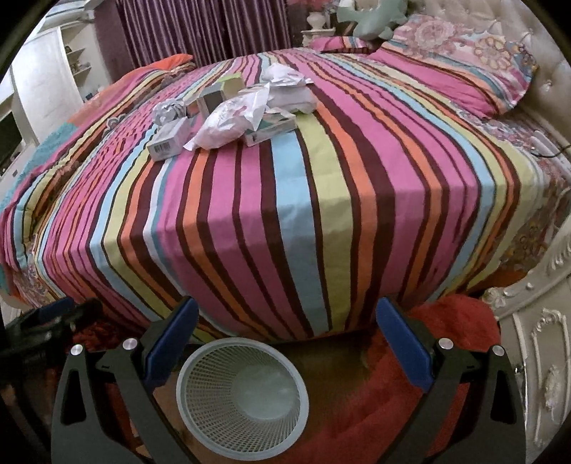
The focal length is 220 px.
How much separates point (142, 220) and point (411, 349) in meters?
0.266

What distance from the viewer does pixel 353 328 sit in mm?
386

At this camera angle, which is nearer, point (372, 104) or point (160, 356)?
point (160, 356)

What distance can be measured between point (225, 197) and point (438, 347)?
20.3cm

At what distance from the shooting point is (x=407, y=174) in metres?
0.195

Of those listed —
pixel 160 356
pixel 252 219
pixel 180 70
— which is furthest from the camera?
pixel 180 70

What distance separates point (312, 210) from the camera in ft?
0.634

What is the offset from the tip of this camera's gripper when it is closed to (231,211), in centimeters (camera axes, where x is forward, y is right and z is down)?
(6.8, -5.4, -5.9)

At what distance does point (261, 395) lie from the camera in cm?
46.3

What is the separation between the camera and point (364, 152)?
21.5 centimetres

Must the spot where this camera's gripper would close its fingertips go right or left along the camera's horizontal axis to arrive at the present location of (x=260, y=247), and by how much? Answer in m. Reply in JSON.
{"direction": "left", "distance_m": 0.027}

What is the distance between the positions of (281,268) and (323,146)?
5.56 inches

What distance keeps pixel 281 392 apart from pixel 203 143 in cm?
57.1

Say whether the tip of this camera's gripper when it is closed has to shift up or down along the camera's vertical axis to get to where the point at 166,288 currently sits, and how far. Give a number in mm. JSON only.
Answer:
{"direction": "down", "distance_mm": 32}

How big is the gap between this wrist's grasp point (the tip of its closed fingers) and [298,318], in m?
0.206

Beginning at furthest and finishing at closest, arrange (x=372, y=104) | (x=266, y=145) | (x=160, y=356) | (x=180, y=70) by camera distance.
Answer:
1. (x=180, y=70)
2. (x=372, y=104)
3. (x=266, y=145)
4. (x=160, y=356)

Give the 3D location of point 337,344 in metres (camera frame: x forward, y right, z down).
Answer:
(0.520, 0.130, 0.289)

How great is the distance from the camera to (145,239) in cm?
20.2

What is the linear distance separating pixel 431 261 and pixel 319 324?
0.657 feet

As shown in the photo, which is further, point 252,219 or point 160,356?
point 252,219

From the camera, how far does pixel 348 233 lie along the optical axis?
0.202 meters

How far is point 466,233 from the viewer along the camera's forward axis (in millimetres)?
218

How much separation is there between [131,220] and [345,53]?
3.729 feet

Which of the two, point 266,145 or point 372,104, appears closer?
point 266,145

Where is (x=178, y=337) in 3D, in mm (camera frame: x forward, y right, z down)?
(80, -48, 45)

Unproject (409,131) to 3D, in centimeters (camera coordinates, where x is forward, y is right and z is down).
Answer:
(23.7, 16.3, -14.0)

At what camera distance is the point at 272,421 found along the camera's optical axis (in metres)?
0.406
